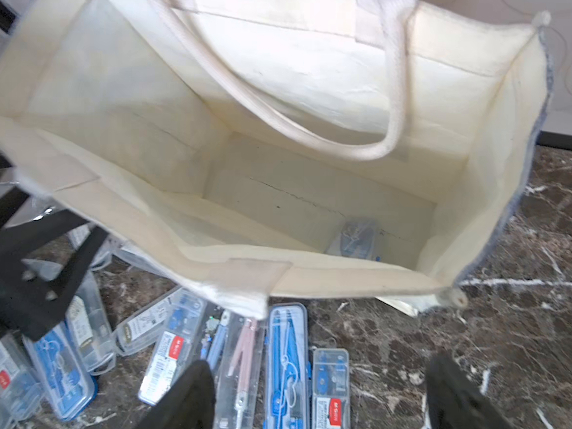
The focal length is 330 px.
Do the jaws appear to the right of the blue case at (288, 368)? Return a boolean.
True

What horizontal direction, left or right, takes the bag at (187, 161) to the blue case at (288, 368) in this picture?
Right

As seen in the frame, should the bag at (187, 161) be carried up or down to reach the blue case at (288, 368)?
Down

